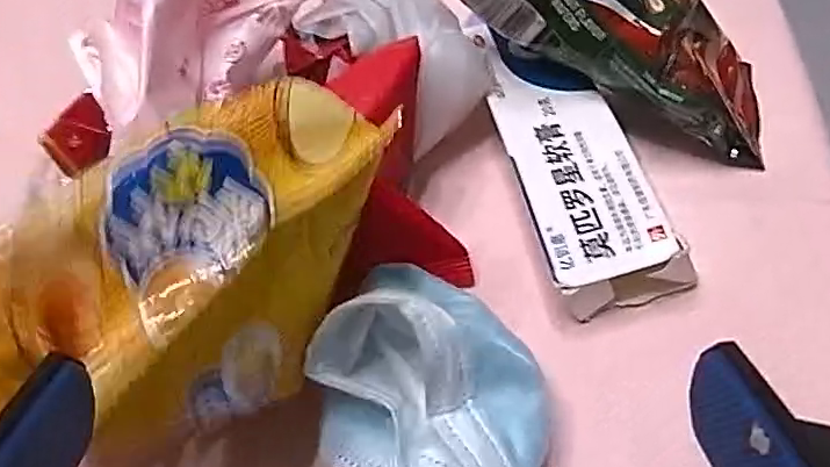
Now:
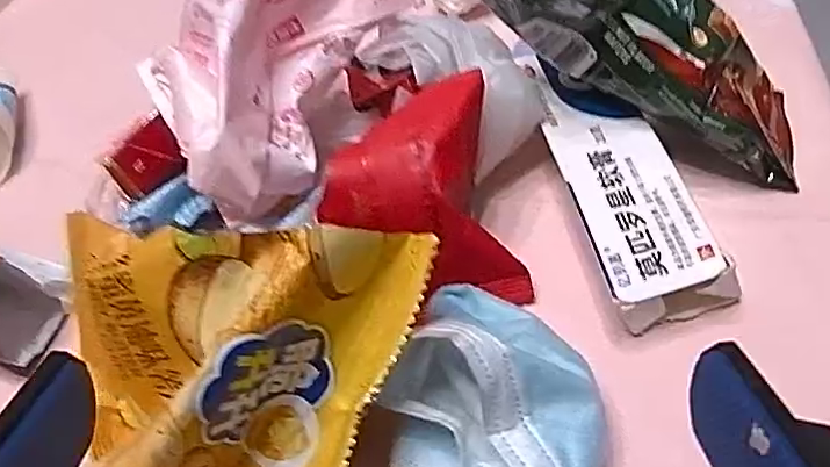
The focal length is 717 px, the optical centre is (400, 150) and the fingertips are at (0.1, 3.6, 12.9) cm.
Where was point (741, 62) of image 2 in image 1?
[702, 30]
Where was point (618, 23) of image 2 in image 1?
out of view
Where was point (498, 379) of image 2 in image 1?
[444, 356]
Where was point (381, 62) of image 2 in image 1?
[316, 30]
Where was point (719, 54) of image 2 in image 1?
[676, 21]
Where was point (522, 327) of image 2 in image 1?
[465, 309]
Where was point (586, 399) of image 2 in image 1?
[532, 386]
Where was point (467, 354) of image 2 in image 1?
[414, 326]
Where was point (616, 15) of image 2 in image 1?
out of view
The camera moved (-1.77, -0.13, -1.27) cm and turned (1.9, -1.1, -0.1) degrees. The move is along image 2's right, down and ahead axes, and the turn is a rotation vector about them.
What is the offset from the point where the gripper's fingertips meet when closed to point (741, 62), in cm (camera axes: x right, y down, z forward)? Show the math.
In image 1: (702, 30)
Lens distortion: too large to triangulate
Estimated depth ≈ 25.3 cm
Right of the camera ≈ 13.2 cm
Down from the camera ≈ -3.4 cm
From the fingertips = (right, down, depth) − fingertips = (13.2, -3.4, 25.3) − (0.1, 3.6, 12.9) = (13.1, -7.0, 12.4) cm
Between the fingers? no
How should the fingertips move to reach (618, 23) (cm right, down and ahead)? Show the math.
In image 1: out of view, so can't triangulate
Estimated depth ≈ 24.9 cm
Right of the camera ≈ 7.9 cm
Down from the camera ≈ -4.6 cm
From the fingertips = (right, down, depth) − fingertips = (7.9, -4.6, 24.9) − (0.1, 3.6, 12.9) = (7.8, -8.2, 12.0) cm
Between the fingers? no
